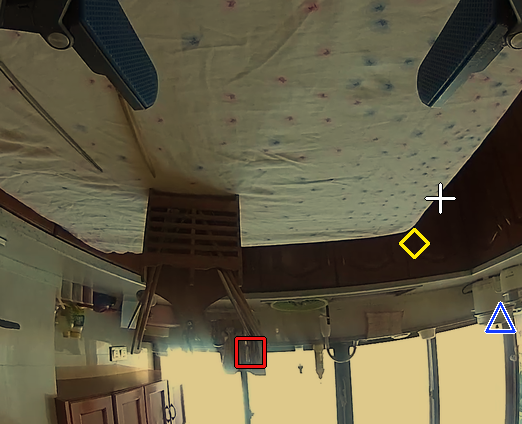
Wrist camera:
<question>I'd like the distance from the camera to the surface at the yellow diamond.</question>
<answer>142 cm</answer>
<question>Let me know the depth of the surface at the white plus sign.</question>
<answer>148 cm</answer>
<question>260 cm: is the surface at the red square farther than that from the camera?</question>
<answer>nope</answer>
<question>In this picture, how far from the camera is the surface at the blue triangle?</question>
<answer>141 cm</answer>
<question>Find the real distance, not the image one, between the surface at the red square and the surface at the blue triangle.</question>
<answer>150 cm</answer>
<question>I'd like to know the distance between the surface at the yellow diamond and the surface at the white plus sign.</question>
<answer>30 cm</answer>
